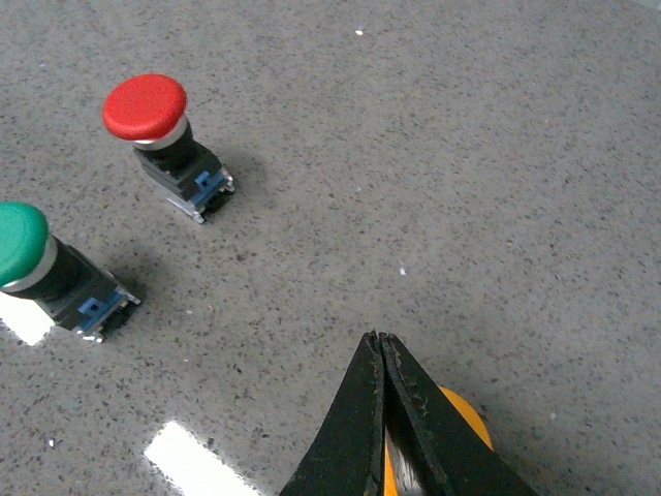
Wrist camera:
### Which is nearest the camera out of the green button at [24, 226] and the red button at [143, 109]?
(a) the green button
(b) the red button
(a)

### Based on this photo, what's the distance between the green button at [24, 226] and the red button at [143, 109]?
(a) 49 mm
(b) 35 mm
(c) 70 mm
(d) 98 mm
(c)

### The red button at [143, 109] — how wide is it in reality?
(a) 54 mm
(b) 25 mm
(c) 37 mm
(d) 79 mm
(c)

